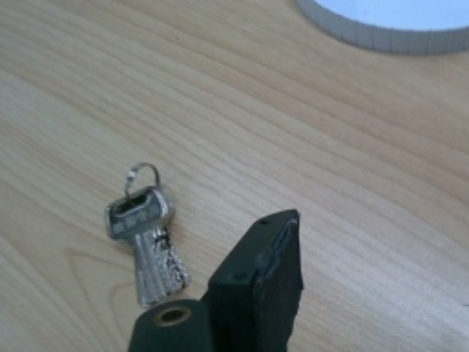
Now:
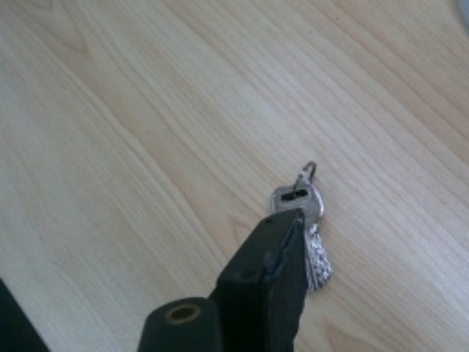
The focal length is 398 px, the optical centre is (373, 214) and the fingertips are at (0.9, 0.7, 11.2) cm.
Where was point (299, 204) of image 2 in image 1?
[137, 211]
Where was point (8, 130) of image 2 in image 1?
out of view
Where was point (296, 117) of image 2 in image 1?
[140, 133]
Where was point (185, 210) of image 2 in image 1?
[10, 255]
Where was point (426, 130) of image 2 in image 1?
[279, 113]
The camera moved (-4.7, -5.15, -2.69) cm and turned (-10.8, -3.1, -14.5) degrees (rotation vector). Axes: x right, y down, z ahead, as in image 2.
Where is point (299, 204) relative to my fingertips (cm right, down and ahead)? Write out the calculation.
Same point in image 1: (137, 211)
Lens distortion: small
Corrected for the turn = (137, 211) rotated by (10.8, 3.1, 14.5) degrees = (176, 80)
Shift in y = 80 − 204 = -124 px
Pixels from centre = 80 − 214 = -134 px
Depth = (focal length × move down − pixels from centre × move ahead) ÷ shift = (398 × (-5.15) − (-134) × (-2.69)) ÷ (-124) = (-2049.7 − 360.46) ÷ (-124) = -2410.16 ÷ (-124) = 19.4 cm
Right of the camera = (x − centre x) × depth ÷ focal length = (299 − 373) × 19.4 ÷ 398 = -3.6 cm
Down from the camera = (y − centre y) × depth ÷ focal length = (204 − 214) × 19.4 ÷ 398 = -0.5 cm
Offset = (right, down, depth) − fingertips = (-3.6, -0.5, 19.4) − (0.9, 0.7, 11.2) = (-4.5, -1.2, 8.2) cm
Between the fingers? no
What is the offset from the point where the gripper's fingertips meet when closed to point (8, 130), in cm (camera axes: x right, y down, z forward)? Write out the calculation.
Same point in image 1: out of view, so can't triangulate
Depth by eye ≈ 21.4 cm
Right of the camera ≈ -19.8 cm
Down from the camera ≈ -4.6 cm
Offset = (right, down, depth) − fingertips = (-19.8, -4.6, 21.4) − (0.9, 0.7, 11.2) = (-20.7, -5.3, 10.2) cm
Between the fingers? no
